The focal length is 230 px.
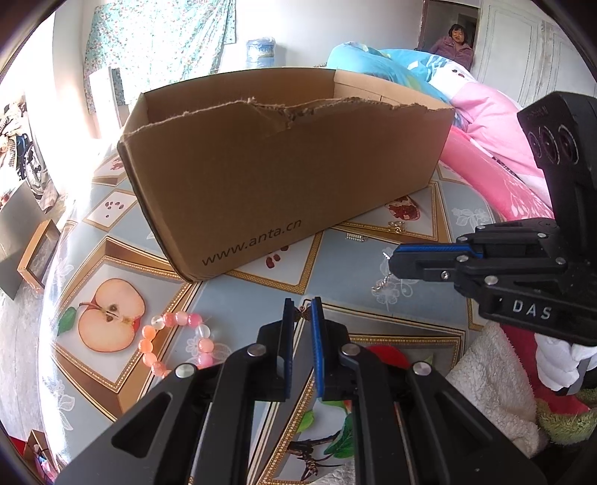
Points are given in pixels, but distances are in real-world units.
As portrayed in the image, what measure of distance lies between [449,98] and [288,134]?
0.648 metres

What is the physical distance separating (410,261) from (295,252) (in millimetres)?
88

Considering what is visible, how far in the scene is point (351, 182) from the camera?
0.542ft

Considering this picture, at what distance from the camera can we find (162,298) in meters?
0.142

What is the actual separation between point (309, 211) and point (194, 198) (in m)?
0.084

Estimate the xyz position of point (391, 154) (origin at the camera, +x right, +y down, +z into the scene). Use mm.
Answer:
(76, -80, 166)

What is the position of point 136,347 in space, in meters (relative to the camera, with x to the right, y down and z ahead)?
(-0.109, 0.064, 0.115)

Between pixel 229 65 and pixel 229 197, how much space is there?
6.990 feet

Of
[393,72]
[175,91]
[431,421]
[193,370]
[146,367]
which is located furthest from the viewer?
[393,72]

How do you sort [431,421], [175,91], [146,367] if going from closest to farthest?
[431,421], [146,367], [175,91]

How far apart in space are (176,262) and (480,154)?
52.6cm

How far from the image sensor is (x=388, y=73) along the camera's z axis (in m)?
0.399

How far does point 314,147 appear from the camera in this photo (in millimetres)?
121

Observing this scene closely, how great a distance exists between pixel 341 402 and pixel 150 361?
0.116 metres

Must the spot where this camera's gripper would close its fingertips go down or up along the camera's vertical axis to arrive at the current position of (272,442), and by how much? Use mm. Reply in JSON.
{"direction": "down", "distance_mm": 68}

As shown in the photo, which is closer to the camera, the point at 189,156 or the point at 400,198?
the point at 189,156

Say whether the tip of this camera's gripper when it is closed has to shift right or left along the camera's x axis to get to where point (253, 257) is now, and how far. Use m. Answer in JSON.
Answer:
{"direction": "left", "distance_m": 0.033}

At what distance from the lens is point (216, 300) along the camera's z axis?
0.481 ft

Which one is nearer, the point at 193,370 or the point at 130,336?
the point at 193,370

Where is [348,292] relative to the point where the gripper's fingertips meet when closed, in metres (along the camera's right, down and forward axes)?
(0.035, -0.006, 0.027)

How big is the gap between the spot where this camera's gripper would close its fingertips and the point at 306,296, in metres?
0.024

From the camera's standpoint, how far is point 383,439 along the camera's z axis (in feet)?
0.130

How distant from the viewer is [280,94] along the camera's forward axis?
276 millimetres

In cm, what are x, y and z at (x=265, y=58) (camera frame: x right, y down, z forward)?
(-27.3, -157.4, 136.4)

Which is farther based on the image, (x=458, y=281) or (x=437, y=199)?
(x=437, y=199)

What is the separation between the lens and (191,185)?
3.82 inches

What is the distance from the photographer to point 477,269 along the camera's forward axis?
8.1 cm
